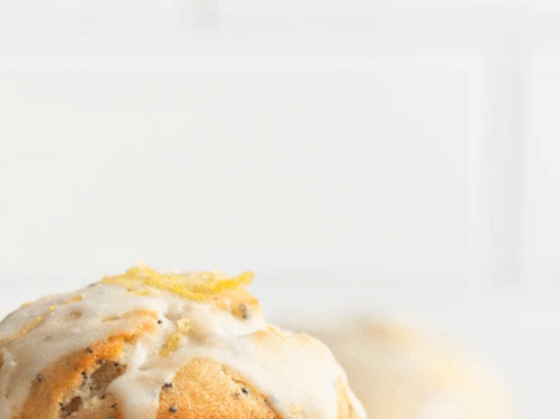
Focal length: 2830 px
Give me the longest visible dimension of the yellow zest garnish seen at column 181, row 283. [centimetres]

2.3 cm

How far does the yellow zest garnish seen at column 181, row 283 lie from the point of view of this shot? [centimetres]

45.4 cm

